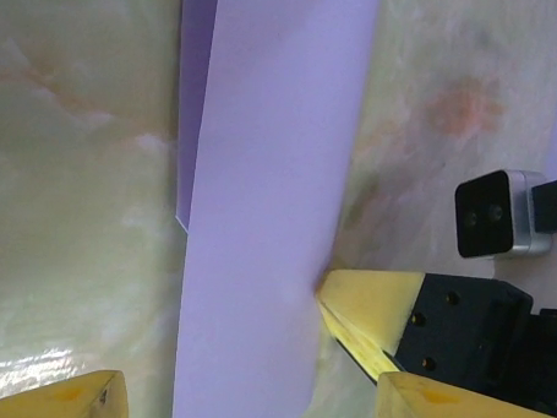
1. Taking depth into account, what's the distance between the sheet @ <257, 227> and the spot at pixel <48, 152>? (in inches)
3.4
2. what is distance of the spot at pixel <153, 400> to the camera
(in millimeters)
152
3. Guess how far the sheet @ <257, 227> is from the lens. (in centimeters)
17.8
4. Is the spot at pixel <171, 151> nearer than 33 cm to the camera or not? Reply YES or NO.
YES.
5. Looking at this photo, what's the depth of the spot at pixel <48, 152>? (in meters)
0.110
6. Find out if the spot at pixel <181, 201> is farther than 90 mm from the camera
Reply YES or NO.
YES.
